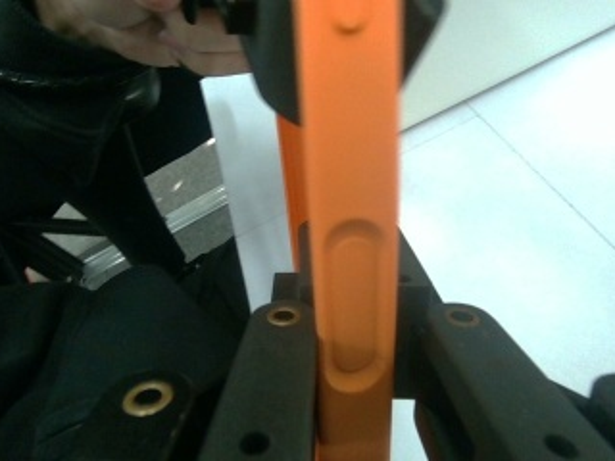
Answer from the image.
* **the surface at (529, 72) distance from viewpoint:** 30.4 centimetres
* **the surface at (200, 406) distance from viewpoint:** 5.9 centimetres
* **the surface at (127, 291) distance from viewpoint:** 32.4 centimetres
* **the surface at (439, 100) distance from viewpoint:** 30.1 centimetres
